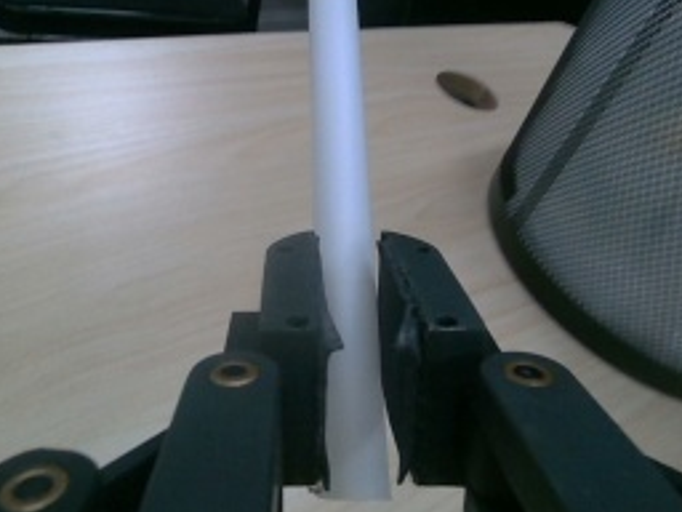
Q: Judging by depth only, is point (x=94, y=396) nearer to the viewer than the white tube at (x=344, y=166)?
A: No
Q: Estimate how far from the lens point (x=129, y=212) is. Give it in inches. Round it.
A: Depth: 10 inches.
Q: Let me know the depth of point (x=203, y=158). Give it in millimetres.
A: Somewhere near 283 millimetres.
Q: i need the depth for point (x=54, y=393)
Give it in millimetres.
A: It's about 182 millimetres away.
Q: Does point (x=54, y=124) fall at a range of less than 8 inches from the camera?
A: No
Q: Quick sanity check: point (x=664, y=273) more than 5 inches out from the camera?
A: Yes
